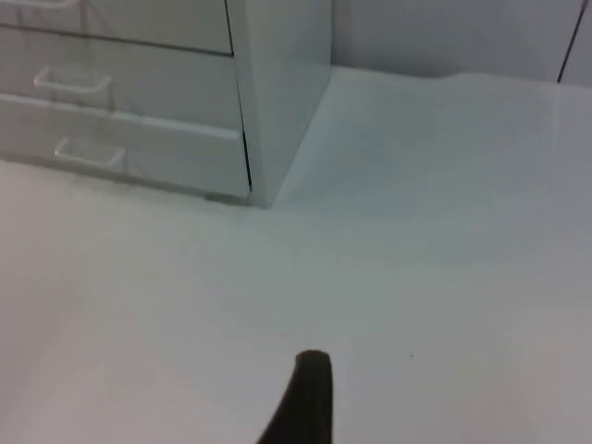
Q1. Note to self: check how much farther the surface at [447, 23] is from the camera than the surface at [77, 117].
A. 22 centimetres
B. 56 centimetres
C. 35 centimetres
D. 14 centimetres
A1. D

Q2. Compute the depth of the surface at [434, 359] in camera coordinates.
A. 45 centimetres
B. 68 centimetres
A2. A

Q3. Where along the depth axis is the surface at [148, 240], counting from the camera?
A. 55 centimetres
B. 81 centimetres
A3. A

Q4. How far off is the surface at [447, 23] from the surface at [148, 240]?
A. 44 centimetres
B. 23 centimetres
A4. A

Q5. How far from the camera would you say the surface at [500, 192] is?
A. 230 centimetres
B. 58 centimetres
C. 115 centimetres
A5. B

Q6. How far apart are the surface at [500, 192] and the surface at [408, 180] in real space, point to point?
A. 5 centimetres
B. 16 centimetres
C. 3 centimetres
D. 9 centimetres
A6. D

